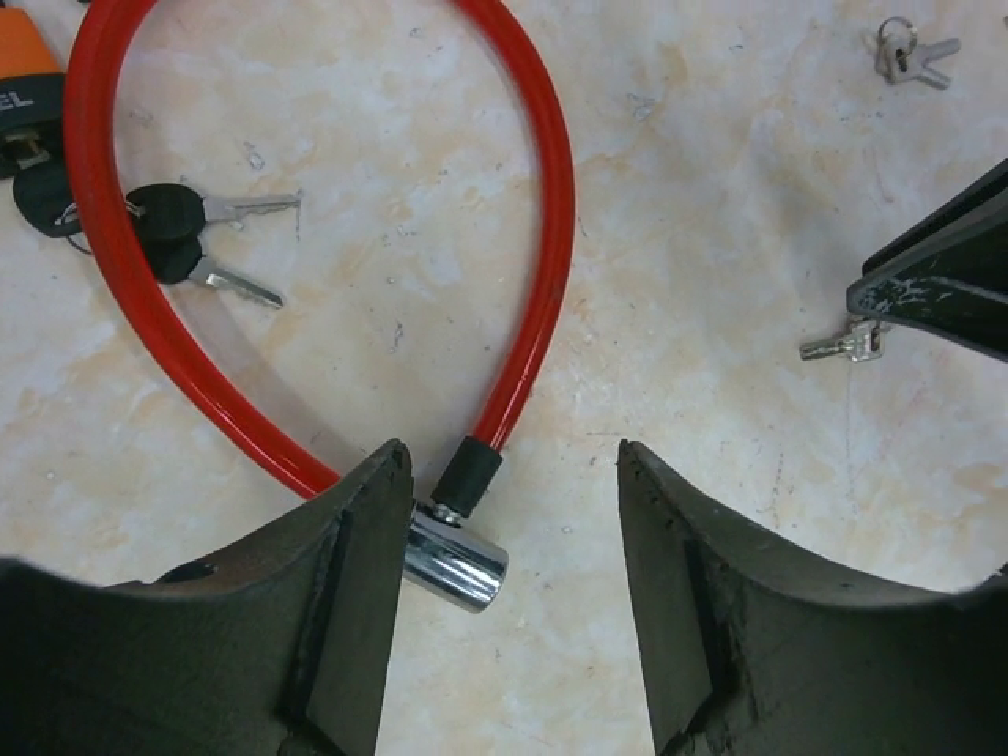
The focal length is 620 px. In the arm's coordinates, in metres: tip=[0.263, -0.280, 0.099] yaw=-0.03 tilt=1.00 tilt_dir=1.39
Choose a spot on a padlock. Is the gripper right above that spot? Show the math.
Padlock: pixel (29, 70)
Spot straight below the gripper: (472, 456)
Gap right in the picture ≈ -0.140 m
Gap up in the picture ≈ 0.116 m
Picture right, in the arm's axes = (cos(yaw), sin(yaw)) = (cos(-0.03), sin(-0.03)) = (1.000, -0.030)
Picture up, in the arm's axes = (-sin(yaw), cos(yaw)) = (0.030, 1.000)
Move = gap right × picture right + gap up × picture up = -0.140 × (1.000, -0.030) + 0.116 × (0.030, 1.000) = (-0.137, 0.120) m
Goal = tip + move = (0.263, -0.280) + (-0.137, 0.120) = (0.126, -0.160) m
Distance to move = √((-0.137)² + 0.120²) = 0.182 m
Lined up (within 0.02 m)? 0.182 ≥ 0.02, so no
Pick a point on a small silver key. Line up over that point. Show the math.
Small silver key: pixel (862, 345)
Spot straight below the gripper: (472, 456)
Gap right in the picture ≈ 0.180 m
Gap up in the picture ≈ 0.048 m
Picture right, in the arm's axes = (cos(yaw), sin(yaw)) = (cos(-0.03), sin(-0.03)) = (1.000, -0.030)
Picture up, in the arm's axes = (-sin(yaw), cos(yaw)) = (0.030, 1.000)
Move = gap right × picture right + gap up × picture up = 0.180 × (1.000, -0.030) + 0.048 × (0.030, 1.000) = (0.181, 0.043) m
Goal = tip + move = (0.263, -0.280) + (0.181, 0.043) = (0.444, -0.237) m
Distance to move = √(0.181² + 0.043²) = 0.186 m
Lined up before the move (within 0.02 m)? 0.186 ≥ 0.02, so no
